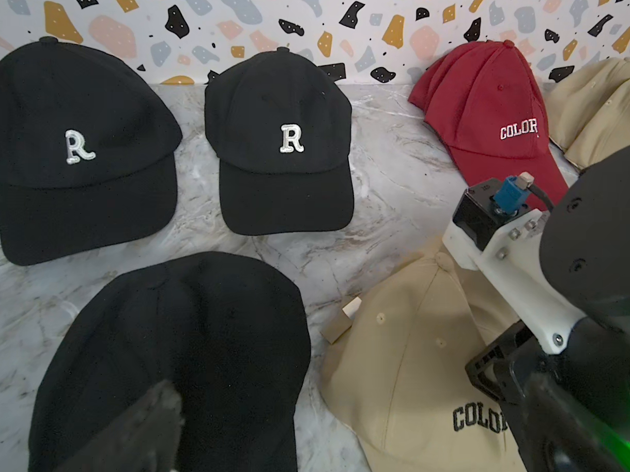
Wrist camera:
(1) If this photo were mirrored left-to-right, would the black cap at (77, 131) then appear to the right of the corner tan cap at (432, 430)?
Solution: yes
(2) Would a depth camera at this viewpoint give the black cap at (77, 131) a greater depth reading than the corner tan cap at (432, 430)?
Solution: yes
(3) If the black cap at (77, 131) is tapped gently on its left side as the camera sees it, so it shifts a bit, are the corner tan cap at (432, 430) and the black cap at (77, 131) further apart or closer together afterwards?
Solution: closer together
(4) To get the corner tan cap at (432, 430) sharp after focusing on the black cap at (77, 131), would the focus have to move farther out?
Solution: no
